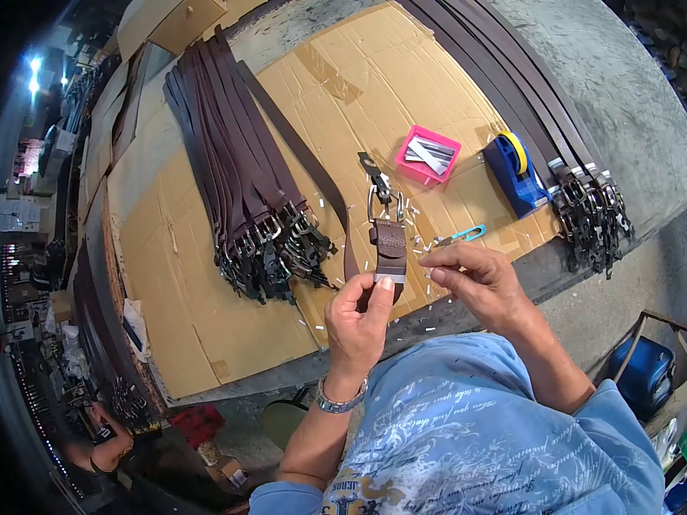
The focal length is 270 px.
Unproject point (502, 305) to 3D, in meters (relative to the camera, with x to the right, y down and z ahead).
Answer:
(0.148, 0.045, 0.213)

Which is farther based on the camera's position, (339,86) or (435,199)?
(339,86)

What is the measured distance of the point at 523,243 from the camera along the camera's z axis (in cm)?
42.4

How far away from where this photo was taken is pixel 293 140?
0.575 m

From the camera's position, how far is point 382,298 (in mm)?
267

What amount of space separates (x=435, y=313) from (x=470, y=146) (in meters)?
0.347

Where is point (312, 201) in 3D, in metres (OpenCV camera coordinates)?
(-0.068, -0.121, 0.562)

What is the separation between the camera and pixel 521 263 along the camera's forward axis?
0.434m

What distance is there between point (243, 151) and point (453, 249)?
1.858 feet

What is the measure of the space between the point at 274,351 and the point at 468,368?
0.461 m

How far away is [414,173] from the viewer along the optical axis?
0.487 meters

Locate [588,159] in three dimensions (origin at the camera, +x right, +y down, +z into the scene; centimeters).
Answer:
(51.1, -22.1, 34.9)

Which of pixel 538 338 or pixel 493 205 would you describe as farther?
pixel 493 205

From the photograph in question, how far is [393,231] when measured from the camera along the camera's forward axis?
29.1 centimetres

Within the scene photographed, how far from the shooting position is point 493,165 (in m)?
0.429

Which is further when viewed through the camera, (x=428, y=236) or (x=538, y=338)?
(x=428, y=236)

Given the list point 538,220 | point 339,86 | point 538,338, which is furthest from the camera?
point 339,86

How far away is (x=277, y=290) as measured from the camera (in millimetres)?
594

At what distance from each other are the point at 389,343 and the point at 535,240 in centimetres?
37.0

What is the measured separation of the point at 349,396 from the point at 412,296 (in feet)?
0.879

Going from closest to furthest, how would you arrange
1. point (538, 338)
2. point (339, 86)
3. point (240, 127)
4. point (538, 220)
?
point (538, 338), point (538, 220), point (339, 86), point (240, 127)

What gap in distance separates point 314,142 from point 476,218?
0.383 m

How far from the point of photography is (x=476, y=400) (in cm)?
25.9
